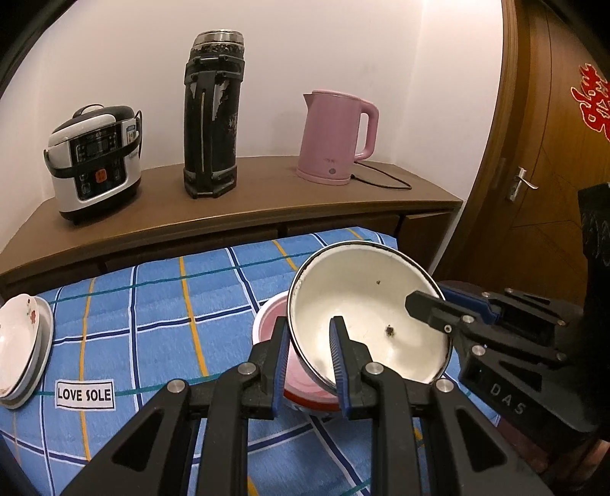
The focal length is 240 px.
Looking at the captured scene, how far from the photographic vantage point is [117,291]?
0.822 feet

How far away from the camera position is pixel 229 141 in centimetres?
38.4

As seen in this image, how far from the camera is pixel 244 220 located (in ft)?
1.260

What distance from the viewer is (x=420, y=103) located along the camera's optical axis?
0.740m

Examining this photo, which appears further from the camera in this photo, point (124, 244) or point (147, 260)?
point (147, 260)

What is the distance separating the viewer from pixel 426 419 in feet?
0.205

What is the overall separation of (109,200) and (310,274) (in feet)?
1.351

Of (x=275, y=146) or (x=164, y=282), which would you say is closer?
(x=164, y=282)

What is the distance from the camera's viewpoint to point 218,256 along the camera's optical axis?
0.348 metres

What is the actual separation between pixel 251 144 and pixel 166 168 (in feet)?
0.918

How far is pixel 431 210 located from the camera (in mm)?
655

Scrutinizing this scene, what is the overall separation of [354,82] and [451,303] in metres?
0.888

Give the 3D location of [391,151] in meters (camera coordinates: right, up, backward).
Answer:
(0.385, 0.507, -0.935)

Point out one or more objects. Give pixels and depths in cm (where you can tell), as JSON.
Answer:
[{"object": "white enamel bowl", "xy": [362, 305], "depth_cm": 17.4}, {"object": "pink bowl", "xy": [267, 324]}]

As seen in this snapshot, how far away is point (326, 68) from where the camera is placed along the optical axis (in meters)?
0.597

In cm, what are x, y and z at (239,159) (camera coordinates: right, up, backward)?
(-21.0, 32.0, -65.7)

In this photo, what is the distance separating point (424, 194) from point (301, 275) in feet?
2.212

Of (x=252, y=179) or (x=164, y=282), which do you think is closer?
(x=164, y=282)
